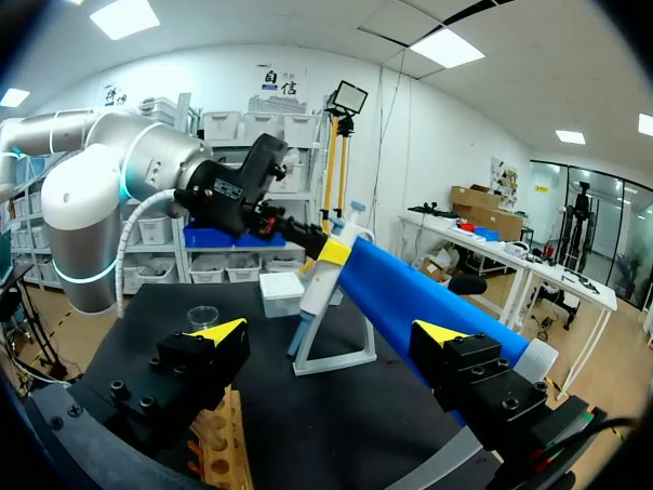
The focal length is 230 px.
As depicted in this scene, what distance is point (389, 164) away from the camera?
8.323ft

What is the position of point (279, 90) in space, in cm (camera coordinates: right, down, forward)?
(-49.2, -158.3, 191.8)

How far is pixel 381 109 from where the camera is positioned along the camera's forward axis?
7.516 ft

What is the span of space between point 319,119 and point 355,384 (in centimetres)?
183.2

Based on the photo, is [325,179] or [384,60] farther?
[384,60]

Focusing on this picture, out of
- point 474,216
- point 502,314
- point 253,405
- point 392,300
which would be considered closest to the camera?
point 392,300

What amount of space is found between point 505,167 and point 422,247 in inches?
104.75

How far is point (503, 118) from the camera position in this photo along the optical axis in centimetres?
262.7

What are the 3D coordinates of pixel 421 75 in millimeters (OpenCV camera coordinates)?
(1216, -2205, 2164)

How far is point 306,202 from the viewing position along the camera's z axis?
2.295 metres

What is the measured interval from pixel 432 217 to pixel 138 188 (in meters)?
2.246

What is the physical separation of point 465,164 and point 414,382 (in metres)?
3.569

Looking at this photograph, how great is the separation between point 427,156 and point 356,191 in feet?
3.868

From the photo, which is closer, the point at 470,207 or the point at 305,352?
the point at 305,352

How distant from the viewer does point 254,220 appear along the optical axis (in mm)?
216

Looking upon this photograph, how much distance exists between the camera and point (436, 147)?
8.757ft

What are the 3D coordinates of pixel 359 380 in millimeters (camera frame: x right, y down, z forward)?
(59, 249, 364)

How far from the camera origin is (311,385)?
1.145 feet

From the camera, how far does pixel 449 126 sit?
263.5 centimetres

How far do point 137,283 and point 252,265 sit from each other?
3.795 ft

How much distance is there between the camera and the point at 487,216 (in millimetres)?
2455

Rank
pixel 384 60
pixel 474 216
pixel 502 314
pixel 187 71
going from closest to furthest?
pixel 502 314 < pixel 187 71 < pixel 384 60 < pixel 474 216

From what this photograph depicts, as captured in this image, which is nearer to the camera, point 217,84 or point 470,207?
point 217,84
